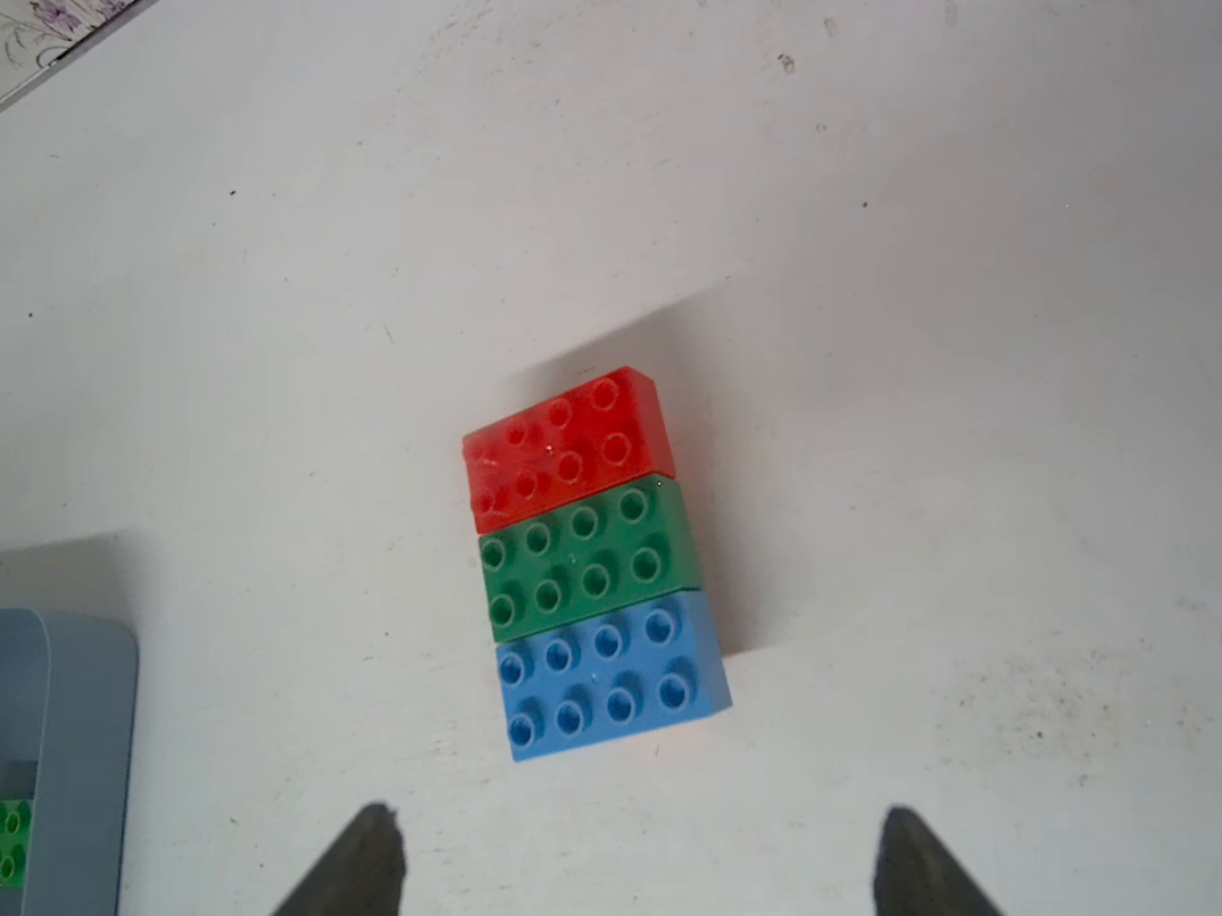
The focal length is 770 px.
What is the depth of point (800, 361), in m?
0.250
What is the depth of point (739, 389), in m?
0.256
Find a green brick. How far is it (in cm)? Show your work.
Location: (604, 552)
Edge pixels: (486, 584), (689, 527)
Span in the image = sqrt((689 - 486)^2 + (584 - 527)^2) = 211 px
True span: about 6.6 cm
Depth = focal length * true span / span in the image = 770 * 6.6 / 211 = 24.1 cm
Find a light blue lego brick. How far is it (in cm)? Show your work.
Location: (618, 676)
Edge pixels: (504, 699), (718, 648)
Span in the image = sqrt((718 - 504)^2 + (699 - 648)^2) = 220 px
True span: about 6.6 cm
Depth = focal length * true span / span in the image = 770 * 6.6 / 220 = 23.1 cm
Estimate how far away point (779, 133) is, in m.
0.270
